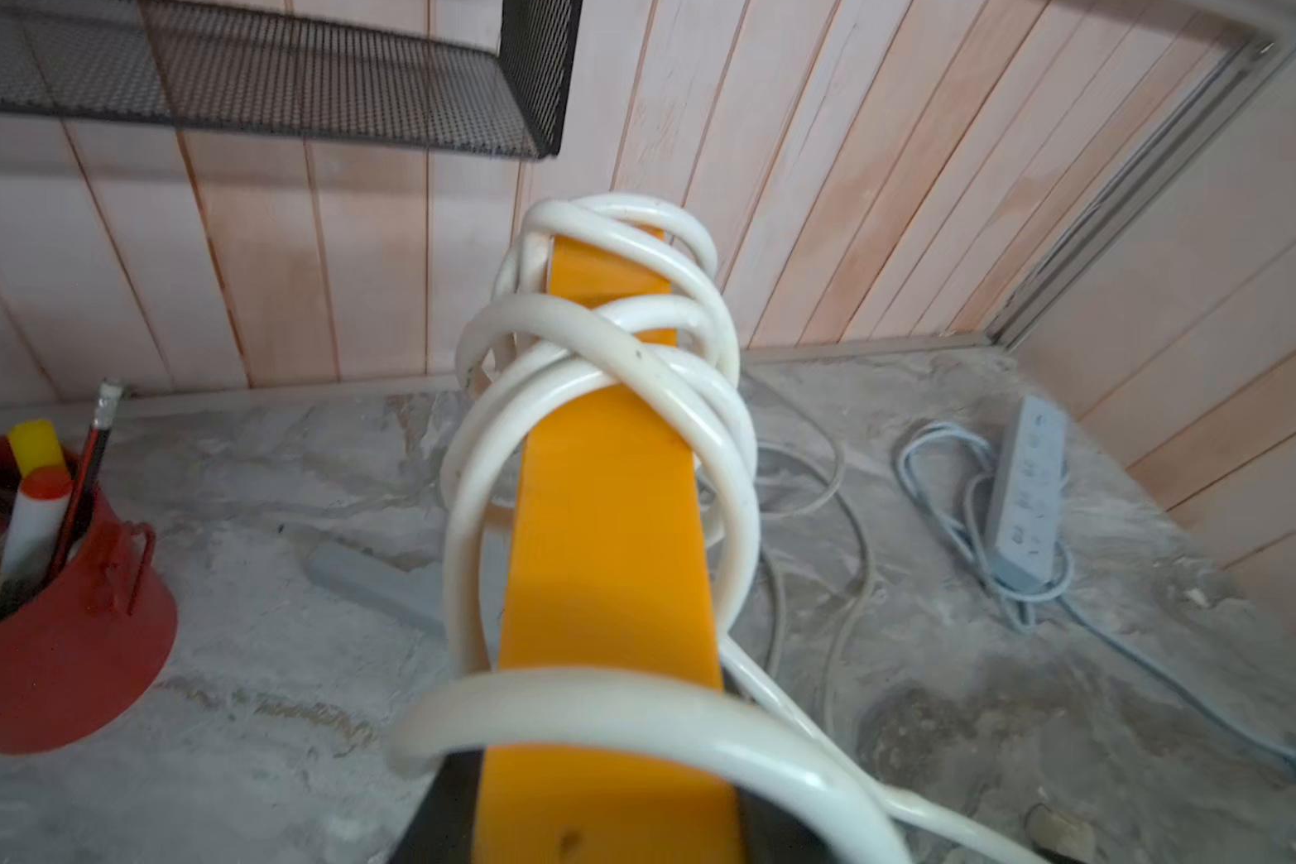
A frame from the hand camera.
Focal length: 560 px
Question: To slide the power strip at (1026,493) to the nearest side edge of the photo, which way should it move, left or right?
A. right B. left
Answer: A

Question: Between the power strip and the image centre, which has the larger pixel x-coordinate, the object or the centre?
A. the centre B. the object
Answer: B

